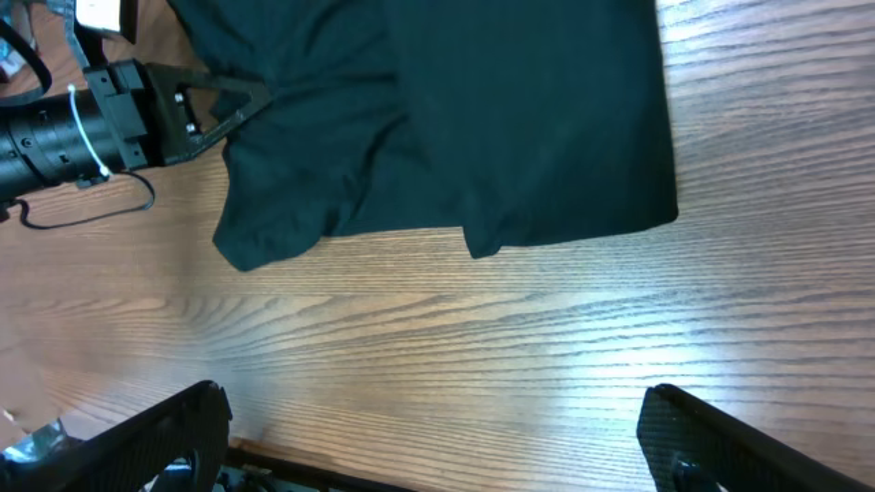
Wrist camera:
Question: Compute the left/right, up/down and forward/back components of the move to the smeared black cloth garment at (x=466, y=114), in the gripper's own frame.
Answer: 2 cm right / 3 cm up / 21 cm forward

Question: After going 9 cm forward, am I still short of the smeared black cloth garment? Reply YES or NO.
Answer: YES

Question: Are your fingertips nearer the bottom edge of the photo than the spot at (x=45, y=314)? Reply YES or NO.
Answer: YES

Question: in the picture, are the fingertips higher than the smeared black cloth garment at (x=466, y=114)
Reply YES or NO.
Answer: NO

